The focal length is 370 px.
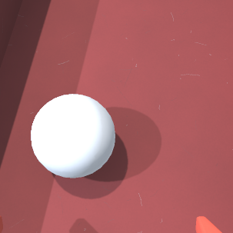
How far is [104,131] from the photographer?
0.534 feet

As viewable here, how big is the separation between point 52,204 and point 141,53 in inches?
3.82

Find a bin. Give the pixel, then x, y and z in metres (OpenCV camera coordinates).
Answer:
(174, 94), at (0.032, -0.012, 0.203)

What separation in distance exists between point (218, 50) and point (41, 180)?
0.122 m

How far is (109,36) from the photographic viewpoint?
21.7 centimetres

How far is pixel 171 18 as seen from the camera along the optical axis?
0.722ft

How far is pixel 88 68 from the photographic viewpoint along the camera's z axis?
0.210 meters

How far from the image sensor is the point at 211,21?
219 mm

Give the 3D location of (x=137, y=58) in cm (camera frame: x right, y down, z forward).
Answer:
(1.2, -3.3, 21.1)

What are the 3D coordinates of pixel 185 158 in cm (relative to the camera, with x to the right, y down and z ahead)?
(3.6, 2.2, 19.0)

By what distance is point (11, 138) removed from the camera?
0.196m

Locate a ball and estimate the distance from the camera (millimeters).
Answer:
[73, 135], 155 millimeters

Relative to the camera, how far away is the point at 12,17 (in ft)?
0.708

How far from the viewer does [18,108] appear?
20.2cm
